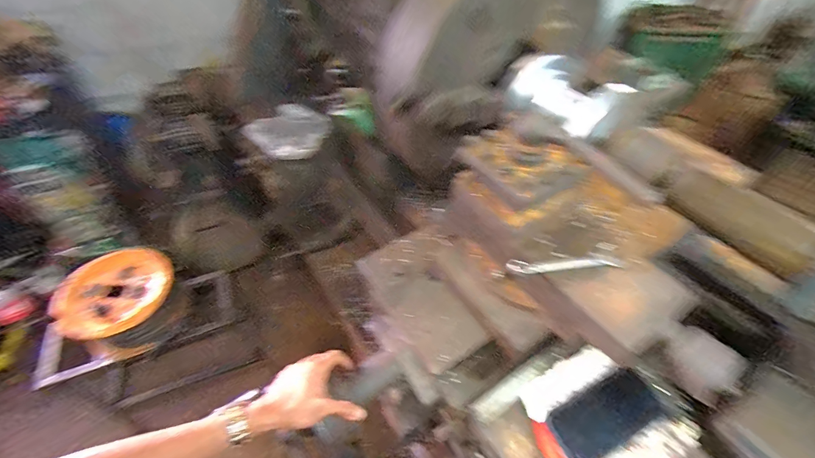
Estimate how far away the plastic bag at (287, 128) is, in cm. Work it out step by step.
Opposite edges: (241, 130), (331, 130)
Physical size across the line of sight ≈ 26.2 cm
Size in the image = 331 - 241 = 90 px
Focal length ≈ 370 px
Depth = focal length * physical size / size in the image = 370 * 26.2 / 90 = 107.7 cm
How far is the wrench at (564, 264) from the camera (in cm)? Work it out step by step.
Opposite edges: (505, 269), (620, 261)
Physical size across the line of sight ≈ 16.0 cm
Size in the image = sqrt((620 - 505)^2 + (269 - 261)^2) = 115 px
Depth = focal length * physical size / size in the image = 370 * 16.0 / 115 = 51.5 cm
